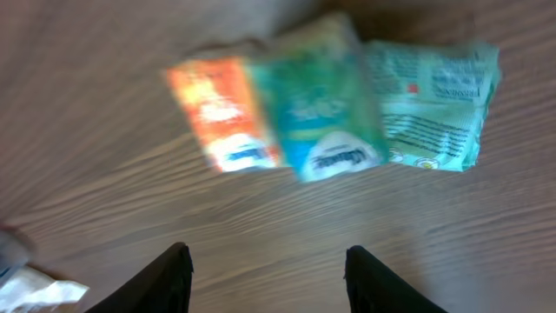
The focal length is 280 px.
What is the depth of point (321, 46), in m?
0.138
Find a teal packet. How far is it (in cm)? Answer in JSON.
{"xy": [321, 109], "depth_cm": 14.9}
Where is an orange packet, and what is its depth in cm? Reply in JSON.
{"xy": [221, 117], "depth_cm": 16.4}
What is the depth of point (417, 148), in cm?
15.7
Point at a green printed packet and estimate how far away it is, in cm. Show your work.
Position in the image: (435, 99)
Opposite edges: (430, 168), (432, 47)
Apparent size = sqrt((432 - 430)^2 + (168 - 47)^2) = 121 px
Physical size: about 6.5 cm
Distance = focal length * physical size / apparent size = 280 * 6.5 / 121 = 15.0 cm
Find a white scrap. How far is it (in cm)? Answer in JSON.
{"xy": [35, 291], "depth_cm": 36.0}
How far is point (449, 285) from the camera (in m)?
0.271
